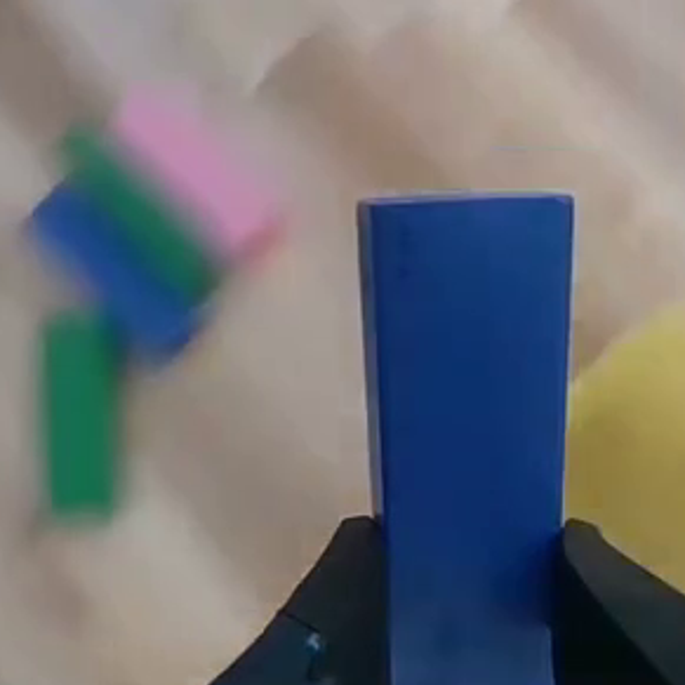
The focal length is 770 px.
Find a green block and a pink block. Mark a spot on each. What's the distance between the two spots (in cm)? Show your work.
Green block: pixel (102, 175), depth ≈ 27.2 cm
Pink block: pixel (161, 130), depth ≈ 28.7 cm
Offset in the image plane ≈ 2.7 cm
Depth offset = 28.7 - 27.2 = 1.5 cm
Total distance = √(offset in the image plane² + depth offset²) = √(2.7² + 1.5²) = 3.1 cm
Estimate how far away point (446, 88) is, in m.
0.29
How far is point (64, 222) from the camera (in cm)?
28.1
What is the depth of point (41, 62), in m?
0.31
